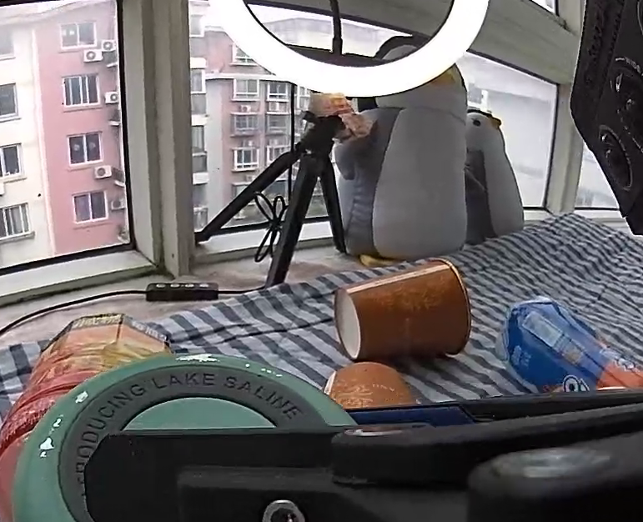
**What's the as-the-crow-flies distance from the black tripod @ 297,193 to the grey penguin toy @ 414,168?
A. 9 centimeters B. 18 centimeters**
B

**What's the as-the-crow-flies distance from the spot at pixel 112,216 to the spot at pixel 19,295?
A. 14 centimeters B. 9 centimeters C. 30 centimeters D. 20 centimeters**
A

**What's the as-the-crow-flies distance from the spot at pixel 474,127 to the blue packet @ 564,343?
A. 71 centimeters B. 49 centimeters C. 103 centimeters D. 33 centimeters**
B

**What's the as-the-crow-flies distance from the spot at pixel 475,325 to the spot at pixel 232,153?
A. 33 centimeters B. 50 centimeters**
A

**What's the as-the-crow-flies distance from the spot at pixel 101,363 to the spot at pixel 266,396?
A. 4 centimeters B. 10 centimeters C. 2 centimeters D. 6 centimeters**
B

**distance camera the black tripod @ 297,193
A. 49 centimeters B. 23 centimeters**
A

